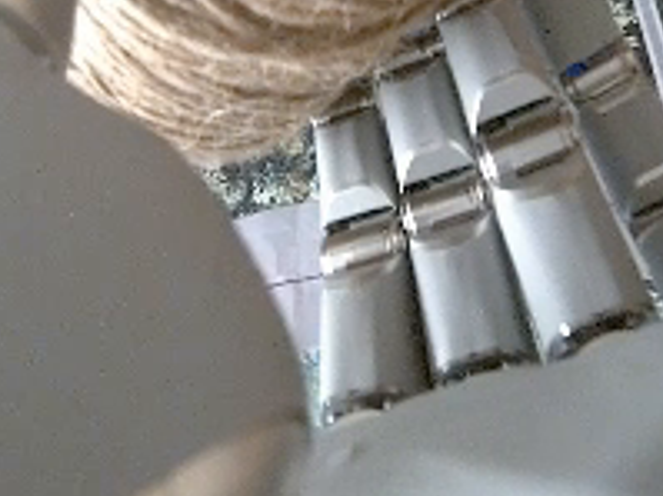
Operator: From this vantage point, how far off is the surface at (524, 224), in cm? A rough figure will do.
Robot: about 11 cm
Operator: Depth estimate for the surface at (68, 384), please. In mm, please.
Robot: about 51 mm
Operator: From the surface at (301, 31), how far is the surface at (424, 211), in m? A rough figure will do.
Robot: about 0.04 m
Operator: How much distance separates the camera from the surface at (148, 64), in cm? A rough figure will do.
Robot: about 11 cm
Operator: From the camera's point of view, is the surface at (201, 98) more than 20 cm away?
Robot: no
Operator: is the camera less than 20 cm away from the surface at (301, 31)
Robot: yes
